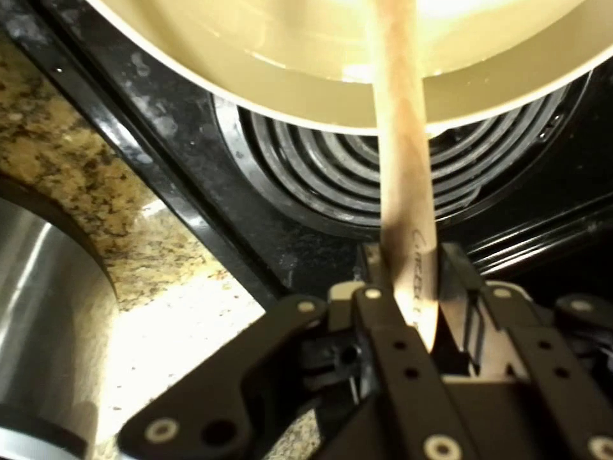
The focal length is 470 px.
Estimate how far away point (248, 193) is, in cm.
29.6
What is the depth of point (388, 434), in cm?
7.9
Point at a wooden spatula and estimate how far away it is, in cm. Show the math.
Location: (407, 197)
Edge pixels: (381, 176), (430, 172)
Size in pixels = √((430 - 381)² + (176 - 172)²) = 49 px
Physical size ≈ 1.7 cm
Depth = focal length × physical size / size in pixels = 470 × 1.7 / 49 = 16.3 cm
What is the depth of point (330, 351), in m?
0.120
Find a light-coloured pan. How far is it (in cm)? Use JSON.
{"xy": [248, 58], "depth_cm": 20.0}
